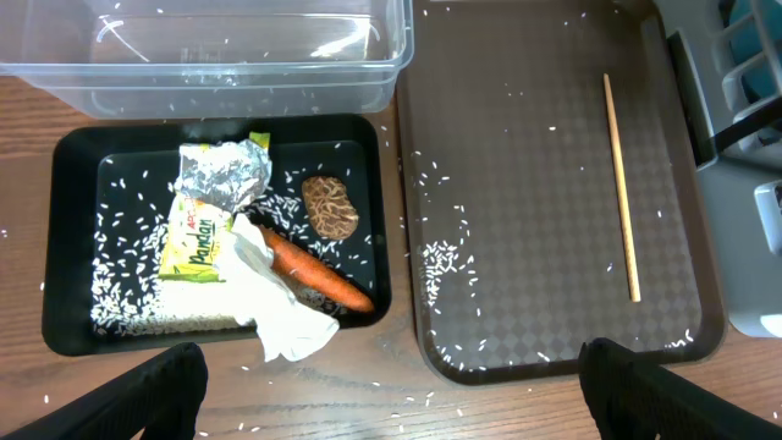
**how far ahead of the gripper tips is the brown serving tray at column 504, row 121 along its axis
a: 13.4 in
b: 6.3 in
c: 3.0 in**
a

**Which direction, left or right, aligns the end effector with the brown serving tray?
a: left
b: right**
b

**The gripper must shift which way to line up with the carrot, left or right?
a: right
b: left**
b

